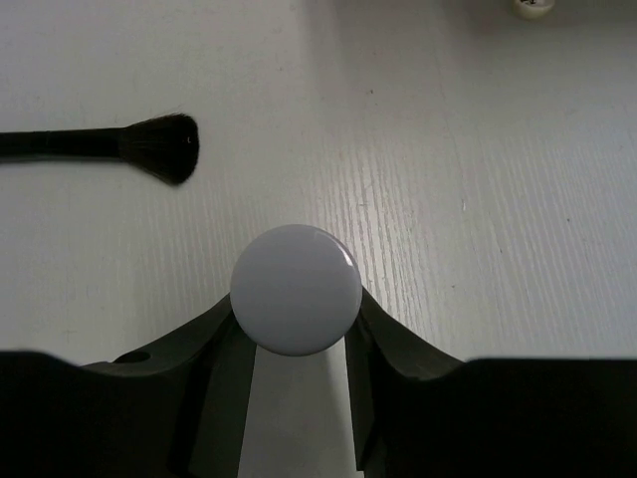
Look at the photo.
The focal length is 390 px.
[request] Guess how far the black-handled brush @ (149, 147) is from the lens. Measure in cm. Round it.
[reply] roughly 20 cm
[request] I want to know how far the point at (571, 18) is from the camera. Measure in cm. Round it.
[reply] roughly 23 cm
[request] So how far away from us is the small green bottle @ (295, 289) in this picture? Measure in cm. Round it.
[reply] roughly 9 cm
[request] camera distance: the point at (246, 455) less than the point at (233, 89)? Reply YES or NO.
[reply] YES
